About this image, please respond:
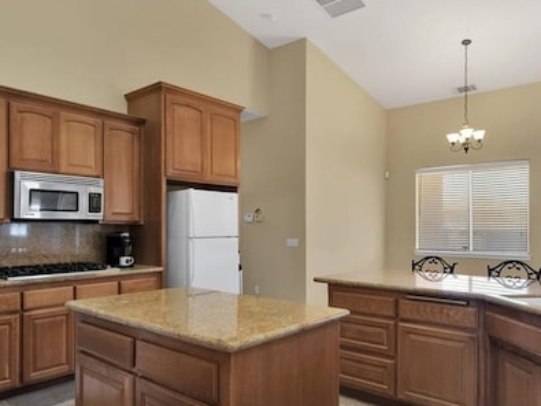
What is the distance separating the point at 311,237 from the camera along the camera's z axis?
5.71 metres

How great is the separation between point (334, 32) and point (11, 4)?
3.56 meters

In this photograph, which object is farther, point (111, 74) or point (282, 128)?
point (282, 128)

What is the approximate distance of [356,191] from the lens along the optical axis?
6794 mm

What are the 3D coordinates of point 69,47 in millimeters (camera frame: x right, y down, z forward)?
(-1900, -1456, 4173)

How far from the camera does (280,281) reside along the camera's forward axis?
19.1ft

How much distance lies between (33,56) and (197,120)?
5.13 feet

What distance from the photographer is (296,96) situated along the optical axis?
585cm

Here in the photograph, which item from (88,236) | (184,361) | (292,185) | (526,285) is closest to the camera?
(184,361)

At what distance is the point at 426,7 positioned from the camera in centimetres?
484

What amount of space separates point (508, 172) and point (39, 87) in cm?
623

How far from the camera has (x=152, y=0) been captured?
494 cm

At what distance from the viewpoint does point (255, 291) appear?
6137 millimetres

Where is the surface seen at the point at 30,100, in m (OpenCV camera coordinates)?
(-1.99, -0.84, 3.63)

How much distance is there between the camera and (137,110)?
179 inches

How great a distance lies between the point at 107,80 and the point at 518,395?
173 inches

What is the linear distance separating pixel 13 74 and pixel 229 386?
3511mm

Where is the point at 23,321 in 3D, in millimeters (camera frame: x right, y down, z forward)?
(-1867, 903, 3196)

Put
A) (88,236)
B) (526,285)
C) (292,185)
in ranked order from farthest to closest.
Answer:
1. (292,185)
2. (88,236)
3. (526,285)

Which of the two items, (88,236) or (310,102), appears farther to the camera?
(310,102)

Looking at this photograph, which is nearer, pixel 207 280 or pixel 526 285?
pixel 526 285

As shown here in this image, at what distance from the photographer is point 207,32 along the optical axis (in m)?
5.52

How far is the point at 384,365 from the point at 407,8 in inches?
153
